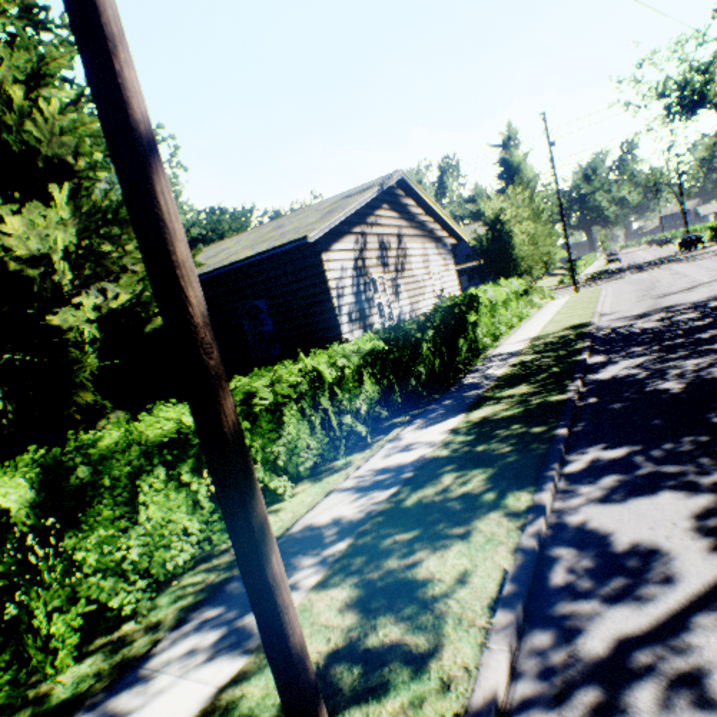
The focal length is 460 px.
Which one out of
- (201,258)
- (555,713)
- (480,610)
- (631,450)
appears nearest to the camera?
(555,713)

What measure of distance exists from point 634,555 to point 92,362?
938cm

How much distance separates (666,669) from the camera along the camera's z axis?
2859mm

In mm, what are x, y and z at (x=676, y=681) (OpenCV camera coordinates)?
(2002, 2035, 2757)

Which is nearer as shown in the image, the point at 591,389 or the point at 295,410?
the point at 295,410

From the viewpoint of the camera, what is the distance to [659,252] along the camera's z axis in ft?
211

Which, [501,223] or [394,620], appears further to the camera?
[501,223]

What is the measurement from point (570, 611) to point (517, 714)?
1015 mm

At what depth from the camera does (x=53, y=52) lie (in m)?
10.8

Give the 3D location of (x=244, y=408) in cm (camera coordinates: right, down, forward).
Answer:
(-171, 75, 697)

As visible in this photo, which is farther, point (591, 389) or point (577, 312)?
point (577, 312)

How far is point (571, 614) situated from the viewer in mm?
3524

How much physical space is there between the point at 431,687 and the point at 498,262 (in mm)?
22637

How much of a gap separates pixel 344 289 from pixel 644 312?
1197 cm

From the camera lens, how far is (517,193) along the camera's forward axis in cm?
2461

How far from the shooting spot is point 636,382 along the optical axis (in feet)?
28.9

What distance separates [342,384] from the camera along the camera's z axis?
9.09m

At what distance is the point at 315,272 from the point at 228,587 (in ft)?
26.4

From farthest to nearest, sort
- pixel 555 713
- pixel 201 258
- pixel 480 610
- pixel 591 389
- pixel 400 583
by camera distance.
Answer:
1. pixel 201 258
2. pixel 591 389
3. pixel 400 583
4. pixel 480 610
5. pixel 555 713

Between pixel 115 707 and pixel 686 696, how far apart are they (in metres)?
4.17

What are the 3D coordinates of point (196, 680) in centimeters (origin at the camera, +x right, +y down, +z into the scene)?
(-133, 266, 380)

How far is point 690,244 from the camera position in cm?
5148

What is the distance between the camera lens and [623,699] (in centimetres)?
275
